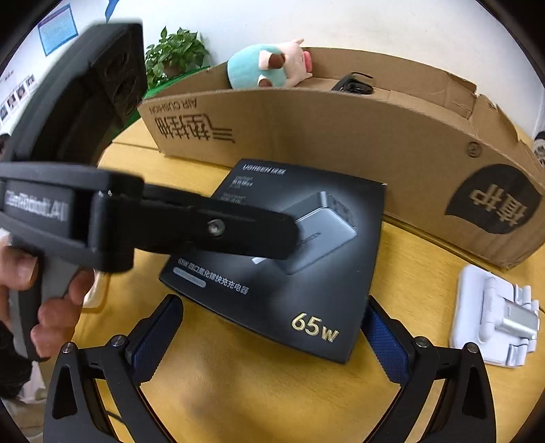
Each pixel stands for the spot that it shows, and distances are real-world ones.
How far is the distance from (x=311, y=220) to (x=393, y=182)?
6.7 cm

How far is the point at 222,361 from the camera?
0.342 feet

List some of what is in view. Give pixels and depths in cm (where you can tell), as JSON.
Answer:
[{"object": "white folding phone stand", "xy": [493, 313]}, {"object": "container", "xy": [340, 136], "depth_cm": 11.1}, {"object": "charger box", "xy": [307, 258], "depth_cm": 9.0}, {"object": "potted plant", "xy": [173, 50]}]

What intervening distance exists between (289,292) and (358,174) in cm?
9.2

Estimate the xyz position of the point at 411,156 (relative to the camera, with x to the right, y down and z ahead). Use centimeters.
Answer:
(8.1, -4.5, 9.2)

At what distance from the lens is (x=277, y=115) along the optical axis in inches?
4.87

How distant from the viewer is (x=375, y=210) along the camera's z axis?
98 mm

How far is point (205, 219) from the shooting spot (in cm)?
6.4

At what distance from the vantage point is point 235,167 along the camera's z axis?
130mm

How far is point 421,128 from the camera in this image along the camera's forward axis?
7.6 cm

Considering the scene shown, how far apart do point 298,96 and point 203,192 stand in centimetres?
12.5

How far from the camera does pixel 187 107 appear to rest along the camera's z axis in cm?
15.7

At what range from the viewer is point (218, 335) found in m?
0.114

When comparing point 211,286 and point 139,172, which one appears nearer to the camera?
point 211,286

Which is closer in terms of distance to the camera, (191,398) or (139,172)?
(191,398)

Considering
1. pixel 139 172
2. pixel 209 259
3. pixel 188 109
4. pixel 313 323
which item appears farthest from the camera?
pixel 139 172

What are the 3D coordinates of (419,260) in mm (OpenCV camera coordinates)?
(101, 17, 115)

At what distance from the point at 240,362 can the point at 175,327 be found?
42 mm
